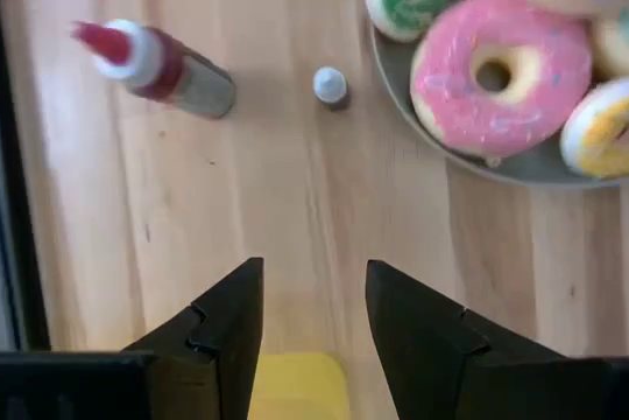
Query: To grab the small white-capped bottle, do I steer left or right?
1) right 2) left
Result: 1) right
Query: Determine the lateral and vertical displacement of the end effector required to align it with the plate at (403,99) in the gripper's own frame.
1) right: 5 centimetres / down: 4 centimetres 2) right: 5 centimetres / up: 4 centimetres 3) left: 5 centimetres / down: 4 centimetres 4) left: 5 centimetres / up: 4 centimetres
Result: 2) right: 5 centimetres / up: 4 centimetres
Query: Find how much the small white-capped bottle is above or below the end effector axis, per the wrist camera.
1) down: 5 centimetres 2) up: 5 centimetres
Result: 2) up: 5 centimetres
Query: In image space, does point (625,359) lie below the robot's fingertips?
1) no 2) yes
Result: 2) yes
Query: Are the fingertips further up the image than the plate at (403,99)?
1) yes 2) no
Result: 2) no
